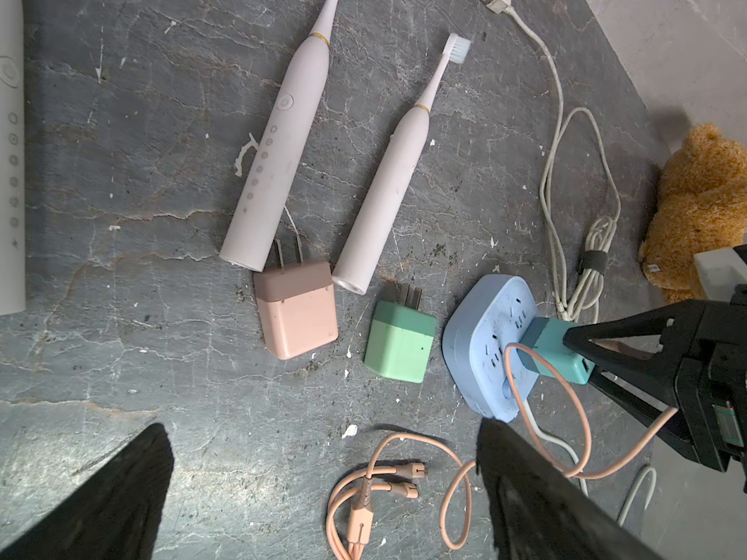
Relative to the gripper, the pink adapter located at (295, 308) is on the left.
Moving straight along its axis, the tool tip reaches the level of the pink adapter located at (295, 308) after 0.092 m.
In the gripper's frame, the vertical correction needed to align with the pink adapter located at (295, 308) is 0.021 m down.
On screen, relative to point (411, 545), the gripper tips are higher.
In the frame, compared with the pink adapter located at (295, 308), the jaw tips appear lower.
